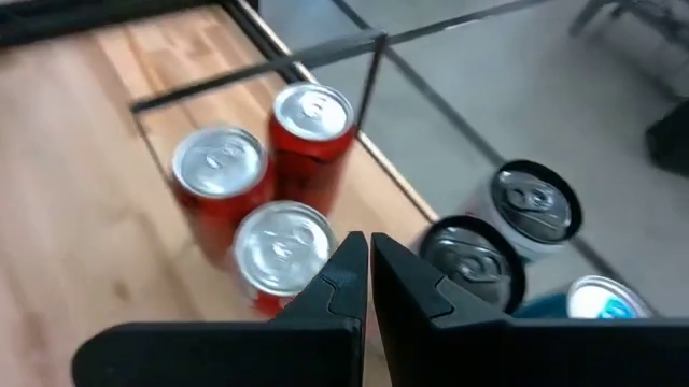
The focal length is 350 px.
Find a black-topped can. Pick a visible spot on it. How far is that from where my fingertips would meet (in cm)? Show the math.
Where the fingertips would meet: pixel (376, 252), depth: about 10.9 cm
Black-topped can: pixel (524, 202), depth: about 19.2 cm
Forward = object depth - fingertip depth = 19.2 - 10.9 = 8.3 cm
Right of the fingertips: about 9.0 cm
Down from the fingertips: about -1.3 cm
Total distance = sqrt(forward^2 + right^2 + down^2) = sqrt(8.3^2 + 9.0^2 + (-1.3)^2) = 12.3 cm
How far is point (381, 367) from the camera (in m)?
0.282
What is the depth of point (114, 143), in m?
0.398
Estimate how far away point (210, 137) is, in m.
0.220
